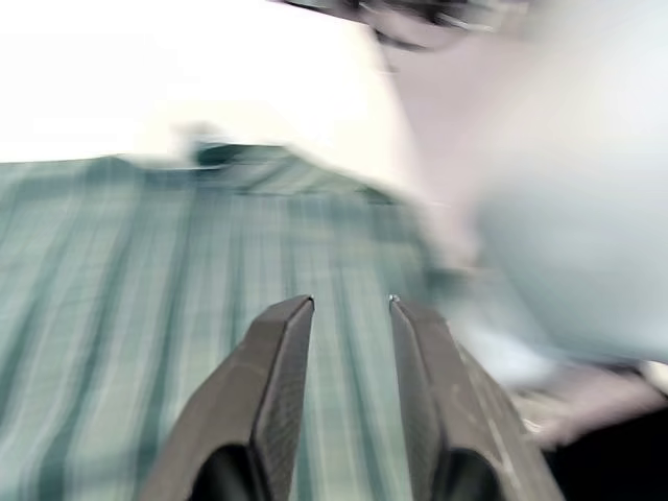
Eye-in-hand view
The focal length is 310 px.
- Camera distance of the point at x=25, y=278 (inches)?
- 7.6 inches
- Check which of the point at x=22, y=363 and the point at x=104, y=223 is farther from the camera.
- The point at x=104, y=223
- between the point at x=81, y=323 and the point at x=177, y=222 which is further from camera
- The point at x=177, y=222
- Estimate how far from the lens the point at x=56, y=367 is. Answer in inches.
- 6.7 inches
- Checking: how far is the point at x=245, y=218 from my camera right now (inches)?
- 9.8 inches
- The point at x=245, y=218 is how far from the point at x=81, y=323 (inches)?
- 4.8 inches
